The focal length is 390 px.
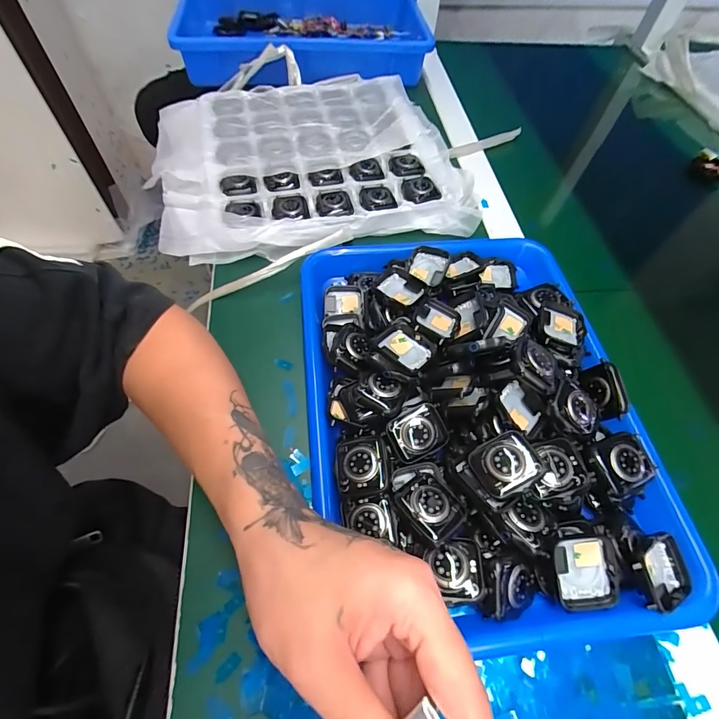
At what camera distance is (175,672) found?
23.8 centimetres

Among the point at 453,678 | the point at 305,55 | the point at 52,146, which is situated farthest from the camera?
the point at 52,146

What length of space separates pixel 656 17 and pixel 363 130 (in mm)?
603

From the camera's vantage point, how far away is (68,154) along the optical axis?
110.3 centimetres

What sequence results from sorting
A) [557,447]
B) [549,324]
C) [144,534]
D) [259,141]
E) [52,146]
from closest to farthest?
1. [557,447]
2. [549,324]
3. [144,534]
4. [259,141]
5. [52,146]

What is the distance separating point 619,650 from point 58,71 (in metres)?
1.535

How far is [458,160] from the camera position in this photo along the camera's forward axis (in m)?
0.523

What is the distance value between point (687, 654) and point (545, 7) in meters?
1.512

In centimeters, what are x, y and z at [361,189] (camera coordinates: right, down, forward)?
(0.3, -19.3, 44.5)

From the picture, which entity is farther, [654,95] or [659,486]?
[654,95]

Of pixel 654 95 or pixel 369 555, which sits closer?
pixel 369 555

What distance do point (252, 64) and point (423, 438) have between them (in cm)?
58.2

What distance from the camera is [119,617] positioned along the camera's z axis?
321 mm

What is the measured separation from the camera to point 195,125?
0.512m

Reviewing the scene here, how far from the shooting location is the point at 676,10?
66.2cm

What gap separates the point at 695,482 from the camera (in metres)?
1.652

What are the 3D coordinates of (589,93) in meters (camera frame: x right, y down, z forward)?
(0.483, -0.558, 0.824)

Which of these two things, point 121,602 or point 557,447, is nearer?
point 557,447

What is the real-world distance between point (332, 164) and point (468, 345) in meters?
0.305

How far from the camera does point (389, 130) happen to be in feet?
1.621

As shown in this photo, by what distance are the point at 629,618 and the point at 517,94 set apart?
0.930 meters

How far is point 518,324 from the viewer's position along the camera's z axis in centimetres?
34.3

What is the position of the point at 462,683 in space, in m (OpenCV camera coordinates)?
(0.037, 0.116, 0.141)
